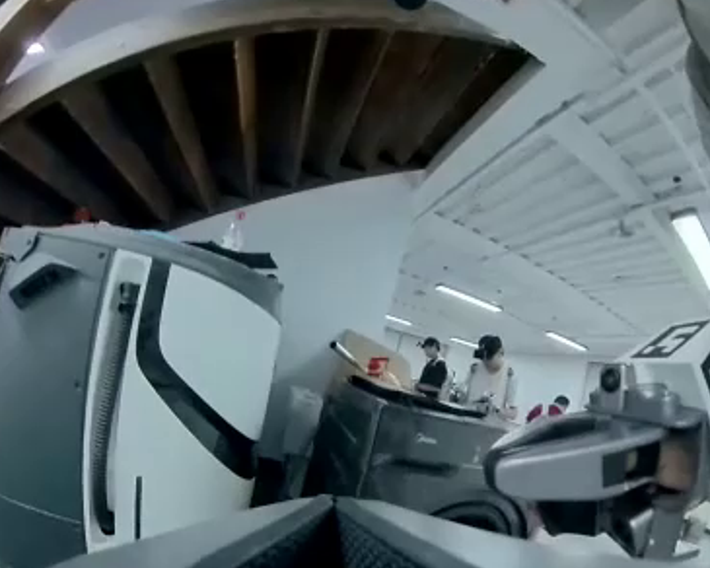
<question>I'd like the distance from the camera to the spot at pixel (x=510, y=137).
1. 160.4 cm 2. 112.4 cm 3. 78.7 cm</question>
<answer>1. 160.4 cm</answer>
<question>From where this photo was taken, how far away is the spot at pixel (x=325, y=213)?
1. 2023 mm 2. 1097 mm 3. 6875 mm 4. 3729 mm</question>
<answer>1. 2023 mm</answer>
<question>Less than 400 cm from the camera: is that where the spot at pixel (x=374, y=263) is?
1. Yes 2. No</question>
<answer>1. Yes</answer>
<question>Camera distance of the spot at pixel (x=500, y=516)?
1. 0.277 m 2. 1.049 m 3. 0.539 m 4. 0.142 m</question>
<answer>3. 0.539 m</answer>
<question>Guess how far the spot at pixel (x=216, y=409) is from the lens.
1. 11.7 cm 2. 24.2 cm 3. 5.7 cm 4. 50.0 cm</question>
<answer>4. 50.0 cm</answer>
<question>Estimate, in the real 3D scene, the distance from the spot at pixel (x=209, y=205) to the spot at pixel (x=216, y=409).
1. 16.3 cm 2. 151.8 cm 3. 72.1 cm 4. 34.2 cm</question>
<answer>2. 151.8 cm</answer>
